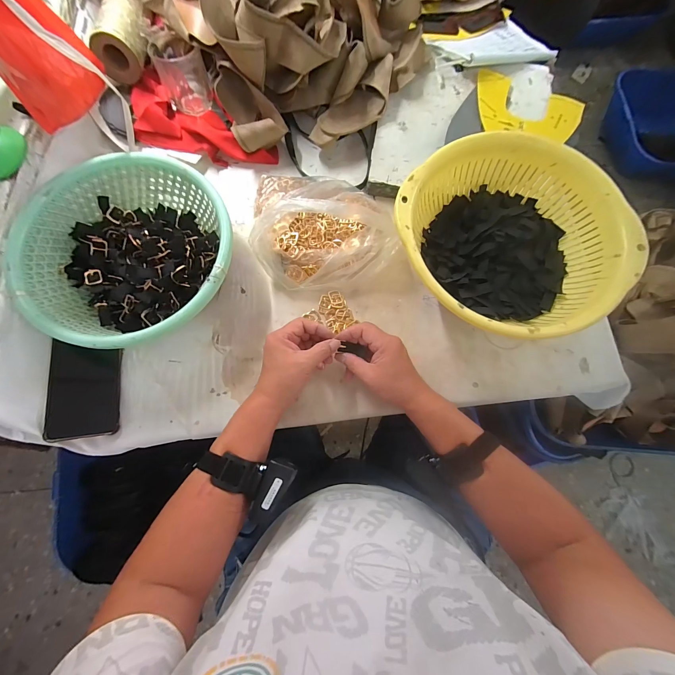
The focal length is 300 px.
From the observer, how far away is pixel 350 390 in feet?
1.391

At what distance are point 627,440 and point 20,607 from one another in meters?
1.841

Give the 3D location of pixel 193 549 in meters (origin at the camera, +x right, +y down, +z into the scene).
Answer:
(-0.142, 0.209, 0.293)

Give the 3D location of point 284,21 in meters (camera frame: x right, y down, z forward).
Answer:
(-0.071, -0.428, 0.404)

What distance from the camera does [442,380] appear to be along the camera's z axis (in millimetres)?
437

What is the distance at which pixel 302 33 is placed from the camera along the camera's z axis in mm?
414

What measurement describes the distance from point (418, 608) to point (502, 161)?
537 millimetres

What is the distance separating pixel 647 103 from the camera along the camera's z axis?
3.436 feet

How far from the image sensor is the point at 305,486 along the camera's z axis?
43.5 cm

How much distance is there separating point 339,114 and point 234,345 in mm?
420

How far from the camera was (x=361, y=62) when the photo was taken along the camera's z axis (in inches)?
19.08

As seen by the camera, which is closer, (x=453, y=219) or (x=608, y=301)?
(x=608, y=301)

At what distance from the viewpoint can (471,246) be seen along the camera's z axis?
1.437ft

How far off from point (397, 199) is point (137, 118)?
463 mm

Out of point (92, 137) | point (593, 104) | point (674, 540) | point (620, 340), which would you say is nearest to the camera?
point (92, 137)

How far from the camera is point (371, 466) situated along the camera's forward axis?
1.870 ft

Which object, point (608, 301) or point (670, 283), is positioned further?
point (670, 283)

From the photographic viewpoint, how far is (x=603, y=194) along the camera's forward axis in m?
0.386

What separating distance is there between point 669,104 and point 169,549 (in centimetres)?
187.9

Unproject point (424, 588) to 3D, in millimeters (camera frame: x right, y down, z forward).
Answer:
(78, 225, 268)

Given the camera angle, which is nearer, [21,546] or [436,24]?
[436,24]

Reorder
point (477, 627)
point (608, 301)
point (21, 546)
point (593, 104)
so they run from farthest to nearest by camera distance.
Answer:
point (593, 104)
point (21, 546)
point (608, 301)
point (477, 627)

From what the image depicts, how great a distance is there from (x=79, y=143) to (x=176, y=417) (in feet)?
1.491
